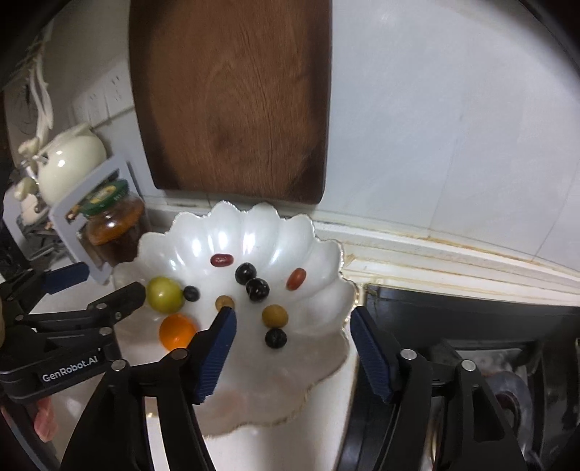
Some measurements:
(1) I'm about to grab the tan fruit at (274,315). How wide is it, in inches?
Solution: 1
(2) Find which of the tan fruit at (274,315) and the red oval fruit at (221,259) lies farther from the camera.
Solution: red oval fruit
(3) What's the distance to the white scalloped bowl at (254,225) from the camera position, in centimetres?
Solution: 31
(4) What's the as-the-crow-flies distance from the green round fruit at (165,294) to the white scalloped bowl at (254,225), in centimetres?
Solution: 15
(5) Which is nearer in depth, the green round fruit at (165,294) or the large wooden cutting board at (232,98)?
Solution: large wooden cutting board
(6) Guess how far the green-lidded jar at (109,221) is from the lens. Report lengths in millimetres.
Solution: 217
